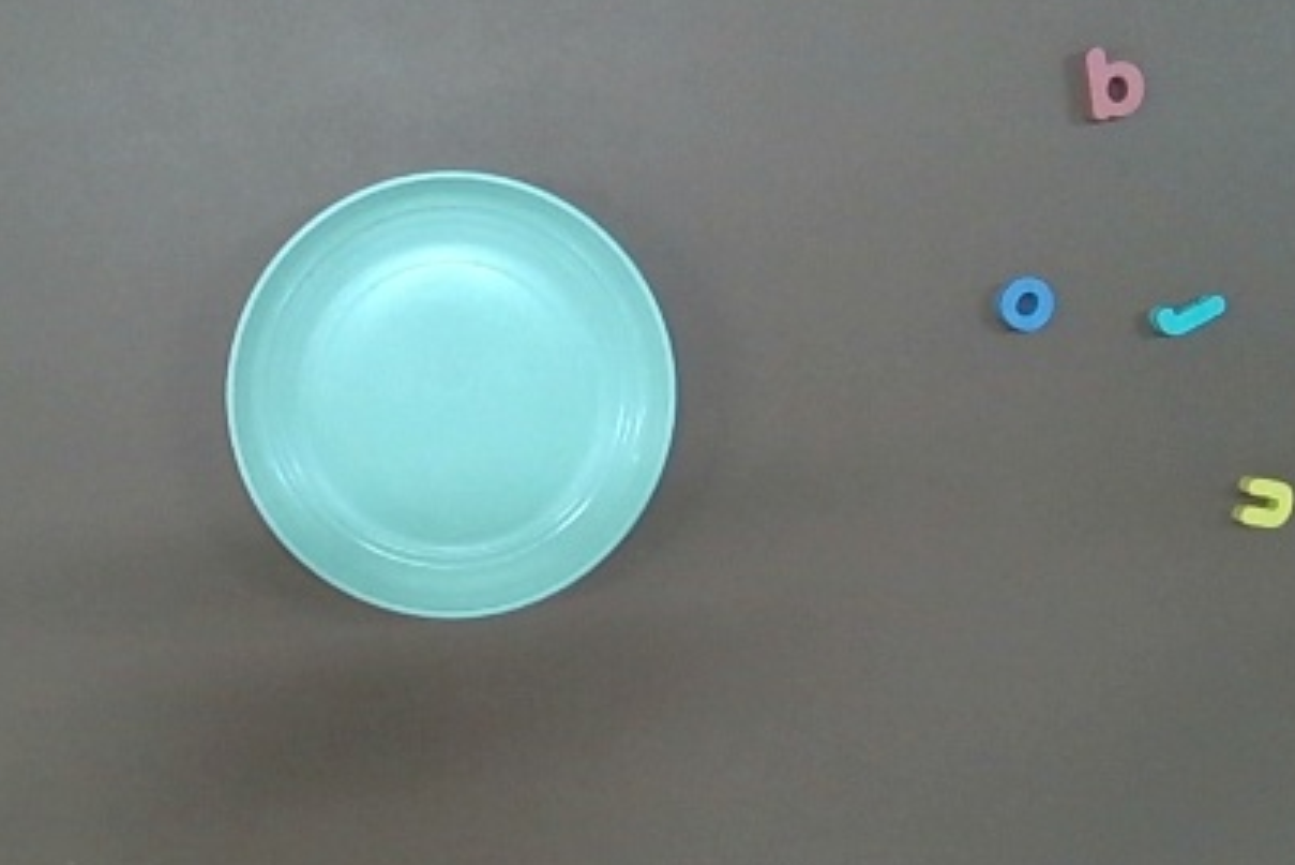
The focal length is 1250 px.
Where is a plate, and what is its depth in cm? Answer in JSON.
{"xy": [451, 374], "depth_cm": 56.7}
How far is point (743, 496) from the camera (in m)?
0.59
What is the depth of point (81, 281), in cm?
55.7
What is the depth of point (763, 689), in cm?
60.2
